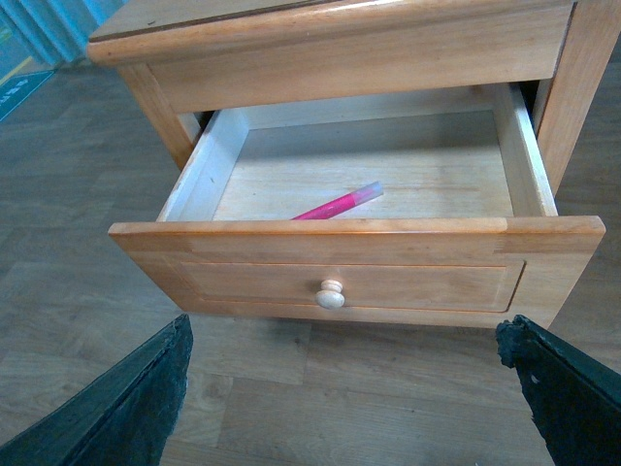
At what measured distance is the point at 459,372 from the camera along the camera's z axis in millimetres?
581

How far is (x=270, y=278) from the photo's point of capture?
0.341 meters

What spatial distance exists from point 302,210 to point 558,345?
375mm

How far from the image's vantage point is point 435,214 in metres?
0.404

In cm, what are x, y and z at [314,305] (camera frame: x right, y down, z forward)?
(0.3, 6.4, 37.0)

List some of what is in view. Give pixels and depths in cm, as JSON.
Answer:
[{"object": "open drawer", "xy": [418, 285], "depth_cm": 31.2}, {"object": "pink marker", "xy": [341, 202], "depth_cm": 42.7}, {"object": "knob", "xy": [330, 293], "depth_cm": 31.8}]

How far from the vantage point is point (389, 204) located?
42.6 centimetres

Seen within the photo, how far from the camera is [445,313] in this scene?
13.42 inches

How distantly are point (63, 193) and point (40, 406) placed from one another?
664mm

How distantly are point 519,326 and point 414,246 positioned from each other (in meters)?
0.180

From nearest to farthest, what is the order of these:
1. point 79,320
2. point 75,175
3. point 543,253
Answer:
point 543,253, point 79,320, point 75,175

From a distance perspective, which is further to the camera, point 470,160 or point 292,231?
point 470,160

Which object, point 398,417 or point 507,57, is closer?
point 507,57

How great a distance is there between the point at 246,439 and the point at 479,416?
0.345m

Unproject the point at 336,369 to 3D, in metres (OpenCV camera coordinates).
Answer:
(0.040, 0.214, 0.627)

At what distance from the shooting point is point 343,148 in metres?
0.503

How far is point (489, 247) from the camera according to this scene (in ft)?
0.859

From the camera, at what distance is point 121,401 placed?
0.226 feet
